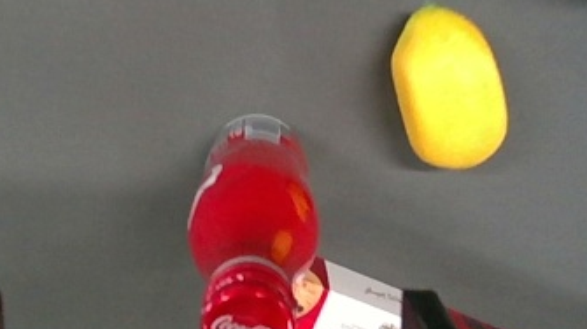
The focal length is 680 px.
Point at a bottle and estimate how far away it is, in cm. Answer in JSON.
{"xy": [251, 226], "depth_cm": 24.8}
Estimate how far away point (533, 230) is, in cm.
38.2
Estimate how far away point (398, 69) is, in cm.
34.5
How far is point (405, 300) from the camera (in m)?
0.13
